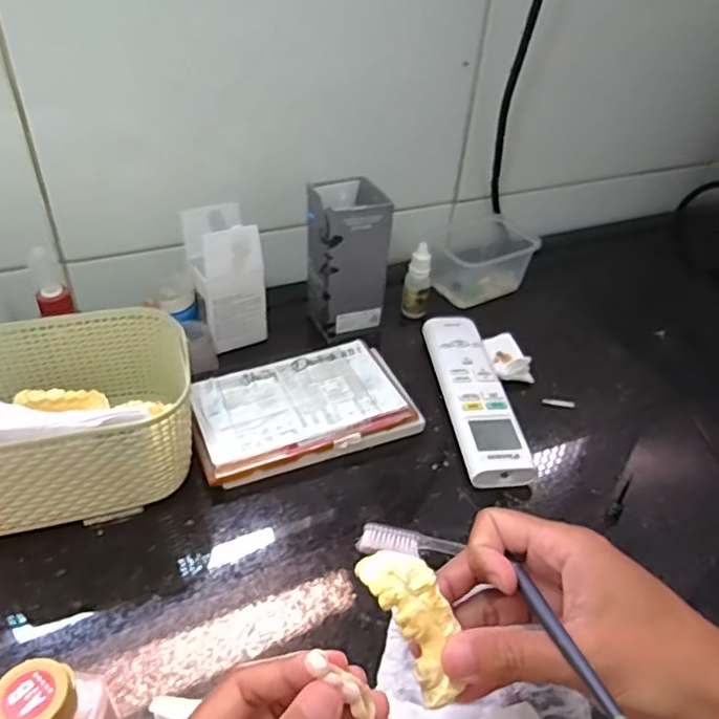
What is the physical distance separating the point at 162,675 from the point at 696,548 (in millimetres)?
325

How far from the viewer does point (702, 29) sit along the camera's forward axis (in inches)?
33.07

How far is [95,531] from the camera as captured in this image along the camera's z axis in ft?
1.254

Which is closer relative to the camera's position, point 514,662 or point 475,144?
point 514,662

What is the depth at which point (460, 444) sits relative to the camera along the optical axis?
444 millimetres

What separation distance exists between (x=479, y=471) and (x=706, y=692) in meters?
0.202

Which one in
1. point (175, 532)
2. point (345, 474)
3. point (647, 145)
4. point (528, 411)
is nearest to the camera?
point (175, 532)

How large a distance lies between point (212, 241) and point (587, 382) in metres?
0.327

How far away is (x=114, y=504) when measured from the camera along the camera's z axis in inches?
15.07

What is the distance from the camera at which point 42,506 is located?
365 mm

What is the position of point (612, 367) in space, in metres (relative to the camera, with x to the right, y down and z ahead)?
(0.218, 0.007, 0.534)

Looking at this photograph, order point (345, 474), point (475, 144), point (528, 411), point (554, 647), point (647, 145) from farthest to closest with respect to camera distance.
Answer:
point (647, 145) > point (475, 144) > point (528, 411) > point (345, 474) > point (554, 647)

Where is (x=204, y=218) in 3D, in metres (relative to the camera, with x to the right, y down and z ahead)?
(-0.130, -0.118, 0.520)

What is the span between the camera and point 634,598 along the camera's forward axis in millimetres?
253

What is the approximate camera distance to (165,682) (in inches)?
12.45

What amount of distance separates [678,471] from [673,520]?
4.5 cm

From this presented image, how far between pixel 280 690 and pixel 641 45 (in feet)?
3.357

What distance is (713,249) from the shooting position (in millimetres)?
816

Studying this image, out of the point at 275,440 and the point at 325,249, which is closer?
the point at 275,440

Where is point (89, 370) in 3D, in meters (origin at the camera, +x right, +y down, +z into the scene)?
(-0.191, 0.008, 0.439)

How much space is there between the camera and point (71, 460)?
0.349 metres

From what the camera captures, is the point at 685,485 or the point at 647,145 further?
the point at 647,145

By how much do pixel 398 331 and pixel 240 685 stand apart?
402 mm
